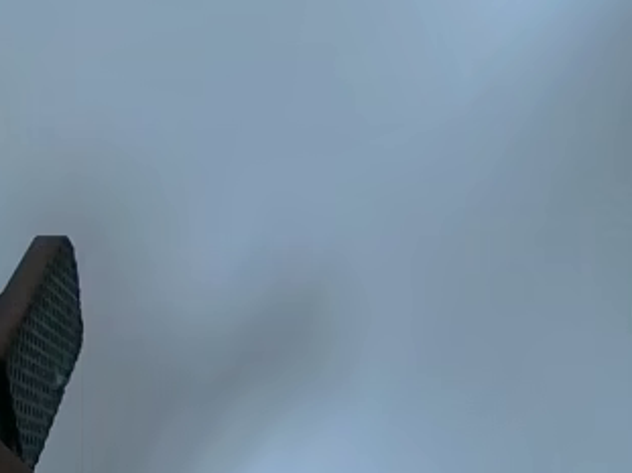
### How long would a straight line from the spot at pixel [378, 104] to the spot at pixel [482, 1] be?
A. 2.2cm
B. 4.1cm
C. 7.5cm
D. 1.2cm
C. 7.5cm

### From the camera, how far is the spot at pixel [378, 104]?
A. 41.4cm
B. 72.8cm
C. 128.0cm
A. 41.4cm

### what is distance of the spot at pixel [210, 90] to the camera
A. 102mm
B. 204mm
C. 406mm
C. 406mm

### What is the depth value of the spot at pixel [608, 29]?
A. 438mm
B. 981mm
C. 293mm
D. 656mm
A. 438mm

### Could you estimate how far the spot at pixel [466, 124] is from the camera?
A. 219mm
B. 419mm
B. 419mm

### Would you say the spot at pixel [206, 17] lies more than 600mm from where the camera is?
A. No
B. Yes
A. No

